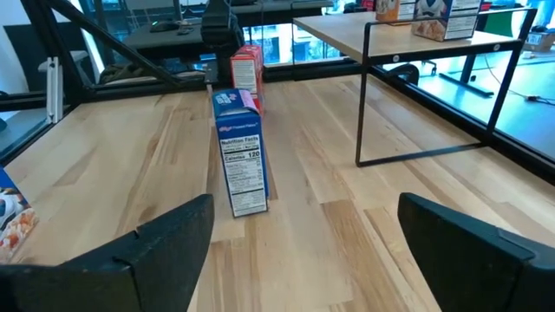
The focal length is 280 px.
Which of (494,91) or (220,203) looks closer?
(220,203)

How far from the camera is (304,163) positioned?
402 millimetres

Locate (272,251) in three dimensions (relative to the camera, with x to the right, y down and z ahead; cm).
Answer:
(-1.0, 9.3, 27.4)

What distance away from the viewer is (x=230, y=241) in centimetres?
28.7

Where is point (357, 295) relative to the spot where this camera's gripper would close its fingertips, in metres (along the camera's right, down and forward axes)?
(0.051, 0.097, 0.122)

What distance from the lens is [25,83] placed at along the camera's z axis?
272.0cm

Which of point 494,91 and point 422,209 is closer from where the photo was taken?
point 422,209

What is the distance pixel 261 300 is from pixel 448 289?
0.609 ft

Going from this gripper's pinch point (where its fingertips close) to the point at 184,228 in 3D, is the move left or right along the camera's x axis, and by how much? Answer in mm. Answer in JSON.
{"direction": "left", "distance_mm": 39}

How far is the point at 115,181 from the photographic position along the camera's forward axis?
15.31 inches

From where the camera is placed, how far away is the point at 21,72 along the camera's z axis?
2.734 m

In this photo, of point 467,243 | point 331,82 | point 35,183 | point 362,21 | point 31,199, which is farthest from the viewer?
point 331,82

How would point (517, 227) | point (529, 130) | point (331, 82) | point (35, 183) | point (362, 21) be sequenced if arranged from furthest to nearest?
point (529, 130) > point (331, 82) > point (362, 21) > point (35, 183) > point (517, 227)

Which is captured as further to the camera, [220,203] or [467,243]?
[220,203]

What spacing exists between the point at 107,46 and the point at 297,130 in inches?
18.70

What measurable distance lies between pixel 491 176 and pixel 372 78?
42.3cm

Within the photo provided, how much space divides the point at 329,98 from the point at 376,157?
0.808ft

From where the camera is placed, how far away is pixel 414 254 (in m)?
0.096

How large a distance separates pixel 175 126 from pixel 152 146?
72mm

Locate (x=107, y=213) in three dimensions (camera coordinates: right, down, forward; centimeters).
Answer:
(-20.9, 6.9, 33.2)

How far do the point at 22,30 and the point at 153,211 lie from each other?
3.517 meters

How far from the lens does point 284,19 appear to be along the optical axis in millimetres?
1030

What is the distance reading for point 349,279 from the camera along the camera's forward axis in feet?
0.802

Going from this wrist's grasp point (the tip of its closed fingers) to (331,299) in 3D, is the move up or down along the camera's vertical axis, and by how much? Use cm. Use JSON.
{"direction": "down", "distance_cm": 9.9}

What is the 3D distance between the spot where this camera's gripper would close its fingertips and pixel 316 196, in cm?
23.4

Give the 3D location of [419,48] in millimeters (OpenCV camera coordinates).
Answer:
(160, -127, 330)

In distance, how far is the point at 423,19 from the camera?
355mm
